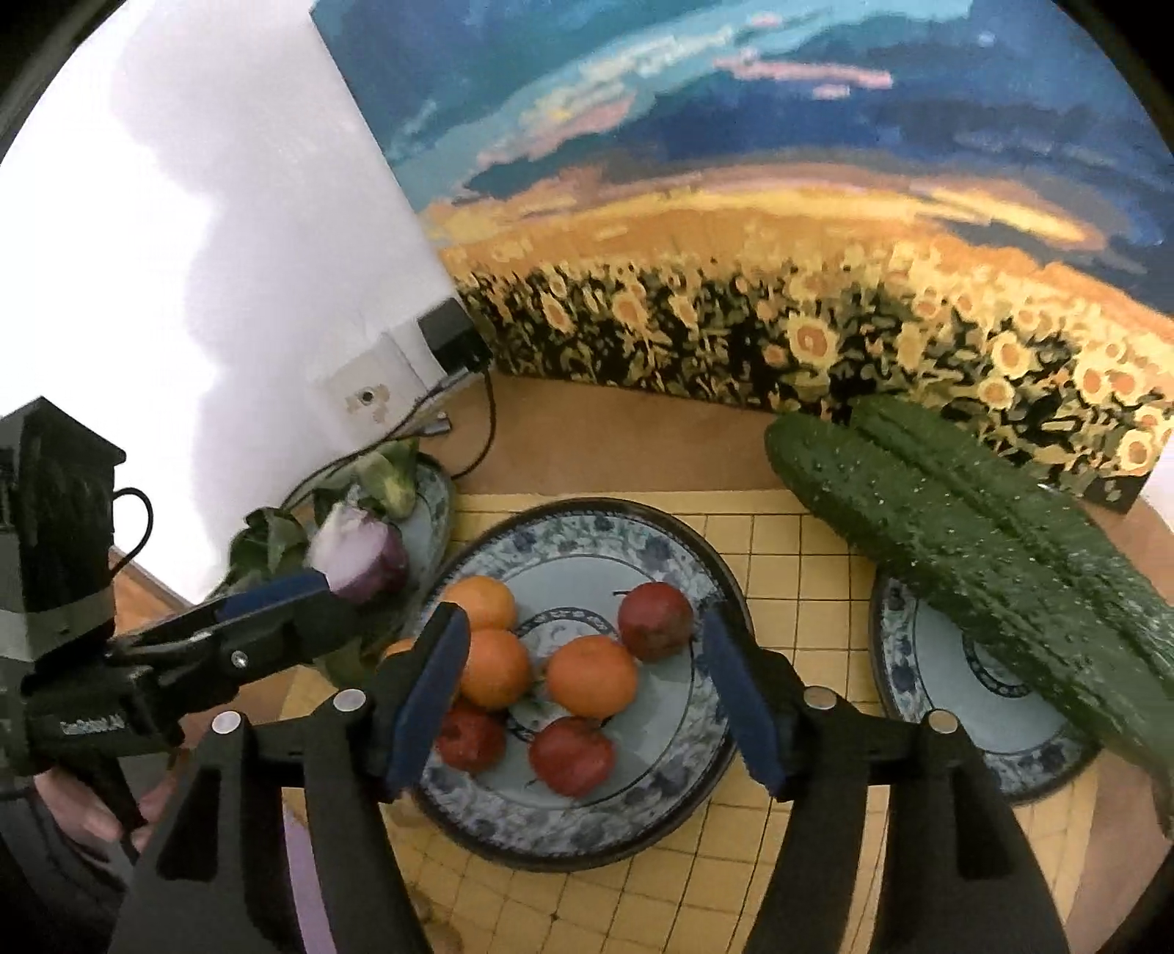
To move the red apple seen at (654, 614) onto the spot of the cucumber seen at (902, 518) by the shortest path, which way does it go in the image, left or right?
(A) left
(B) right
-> B
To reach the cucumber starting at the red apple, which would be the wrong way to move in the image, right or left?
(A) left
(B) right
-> A
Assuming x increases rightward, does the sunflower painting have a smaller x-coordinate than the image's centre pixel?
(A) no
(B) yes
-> A
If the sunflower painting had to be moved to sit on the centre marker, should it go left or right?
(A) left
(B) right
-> A
